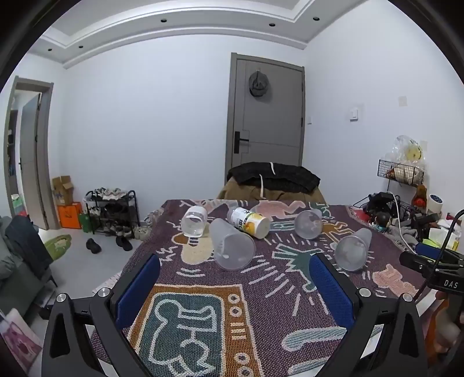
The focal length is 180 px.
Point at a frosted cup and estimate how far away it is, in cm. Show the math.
Location: (234, 248)
Endpoints: (217, 263), (238, 229)
Apparent size = sqrt((238 - 217)^2 + (263 - 229)^2) = 40 px
Physical size ≈ 8.0 cm
Distance = focal length * physical size / apparent size = 180 * 8.0 / 40 = 36.0 cm
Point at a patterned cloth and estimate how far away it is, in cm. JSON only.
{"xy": [261, 318], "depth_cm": 23.3}
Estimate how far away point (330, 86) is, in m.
1.199
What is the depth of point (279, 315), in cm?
23.8
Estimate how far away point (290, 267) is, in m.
0.359
